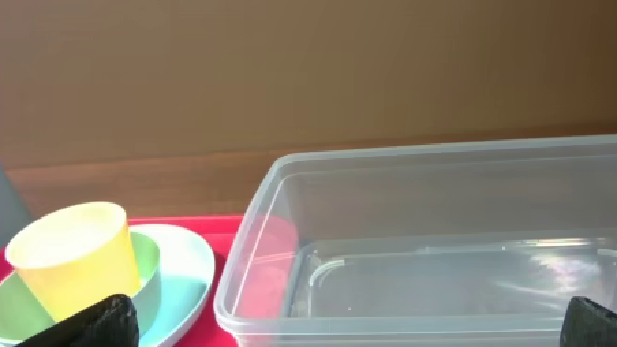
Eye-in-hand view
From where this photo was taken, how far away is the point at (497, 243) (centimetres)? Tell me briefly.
Looking through the camera, the point at (497, 243) is about 36.9 cm away.
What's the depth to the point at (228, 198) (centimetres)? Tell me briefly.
The range from the camera to the point at (228, 198) is 52.7 cm.
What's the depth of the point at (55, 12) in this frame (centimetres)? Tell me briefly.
Relative to the camera, the point at (55, 12) sits at a depth of 58.0 cm.
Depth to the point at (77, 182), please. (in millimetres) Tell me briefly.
Measured from the camera, the point at (77, 182) is 628 mm away.
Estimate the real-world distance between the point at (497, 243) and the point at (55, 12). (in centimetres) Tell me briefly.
Going straight from the point at (497, 243) to the point at (55, 12) covers 58.8 cm.
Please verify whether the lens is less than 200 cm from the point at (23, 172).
Yep.
